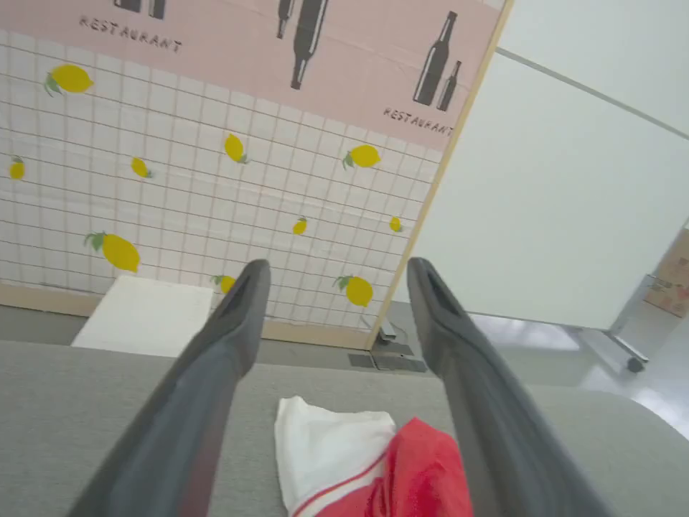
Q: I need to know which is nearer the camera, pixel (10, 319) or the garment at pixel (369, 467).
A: garment at pixel (369, 467)
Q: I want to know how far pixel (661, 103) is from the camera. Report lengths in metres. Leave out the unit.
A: 1.15
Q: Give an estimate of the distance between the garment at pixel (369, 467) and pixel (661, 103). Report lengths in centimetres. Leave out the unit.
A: 148
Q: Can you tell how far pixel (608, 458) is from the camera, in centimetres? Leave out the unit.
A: 46
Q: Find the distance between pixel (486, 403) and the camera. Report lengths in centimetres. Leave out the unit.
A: 9
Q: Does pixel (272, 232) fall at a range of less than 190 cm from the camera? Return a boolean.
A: true
